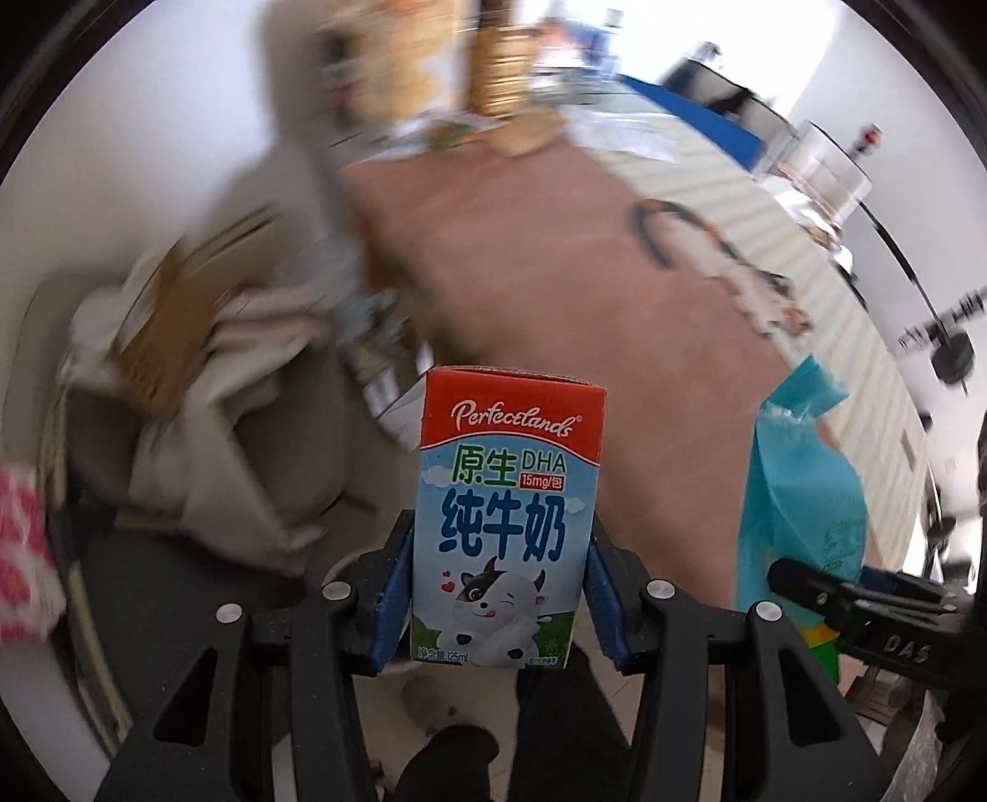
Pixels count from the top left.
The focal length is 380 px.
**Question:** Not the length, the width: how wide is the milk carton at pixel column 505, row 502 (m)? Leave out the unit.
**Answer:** 0.046

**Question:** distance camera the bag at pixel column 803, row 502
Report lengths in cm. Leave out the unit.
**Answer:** 11.5

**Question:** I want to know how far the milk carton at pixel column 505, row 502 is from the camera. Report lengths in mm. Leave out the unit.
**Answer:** 95

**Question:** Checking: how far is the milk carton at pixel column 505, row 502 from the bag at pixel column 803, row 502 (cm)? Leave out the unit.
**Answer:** 12.8

